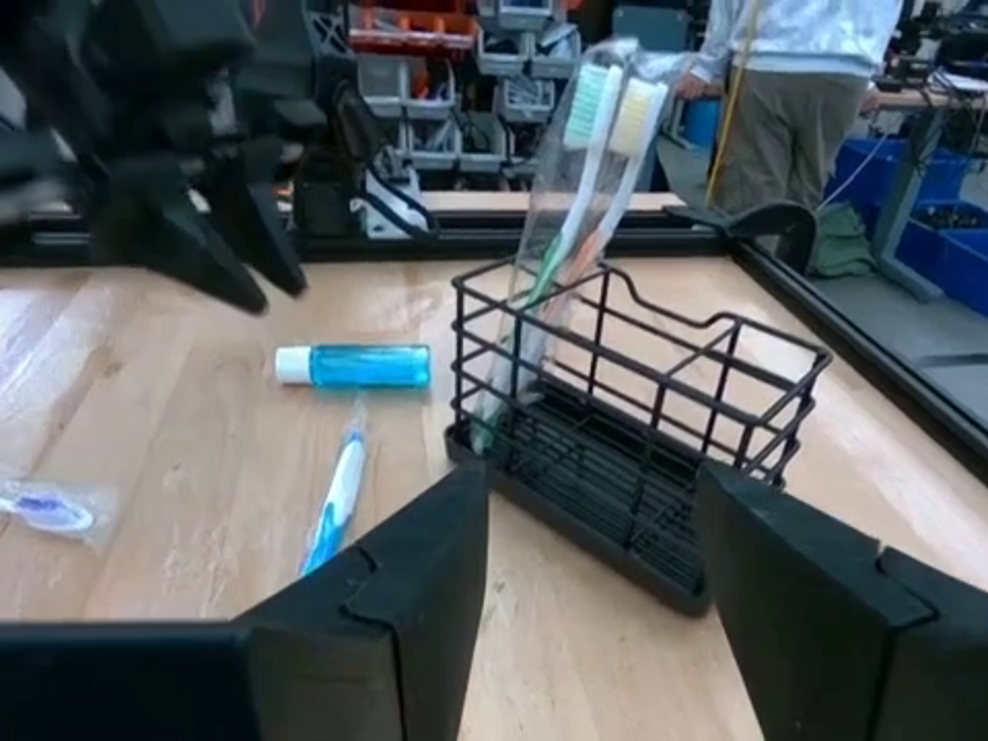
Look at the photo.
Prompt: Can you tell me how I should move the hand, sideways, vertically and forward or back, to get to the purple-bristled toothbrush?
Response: left by 23cm, then down by 10cm, then forward by 16cm

